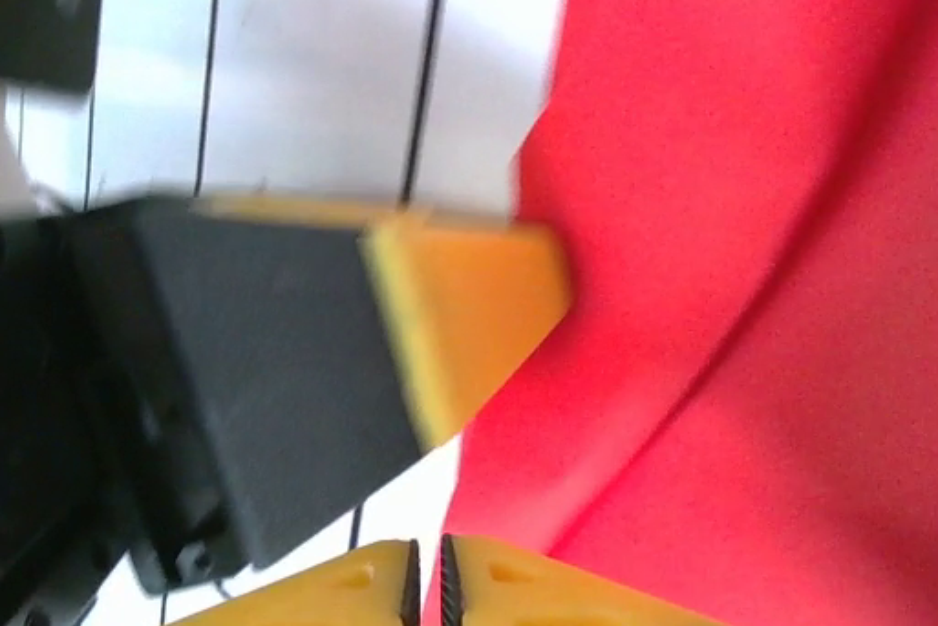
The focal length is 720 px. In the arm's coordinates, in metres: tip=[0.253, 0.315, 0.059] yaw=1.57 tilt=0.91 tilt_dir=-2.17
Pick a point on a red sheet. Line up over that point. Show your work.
Red sheet: pixel (752, 432)
Spot straight below the gripper: (633, 500)
Gap right in the picture ≈ 0.021 m
Gap up in the picture ≈ 0.015 m
Picture right, in the arm's axes = (cos(yaw), sin(yaw)) = (cos(1.57), sin(1.57)) = (0.001, 1.000)
Picture up, in the arm's axes = (-sin(yaw), cos(yaw)) = (-1.000, 0.001)
Move = gap right × picture right + gap up × picture up = 0.021 × (0.001, 1.000) + 0.015 × (-1.000, 0.001) = (-0.015, 0.021) m
Goal = tip + move = (0.253, 0.315) + (-0.015, 0.021) = (0.238, 0.336) m
Distance to move = √((-0.015)² + 0.021²) = 0.026 m
Lined up to begin with (within 0.02 m)? 0.026 ≥ 0.02, so no
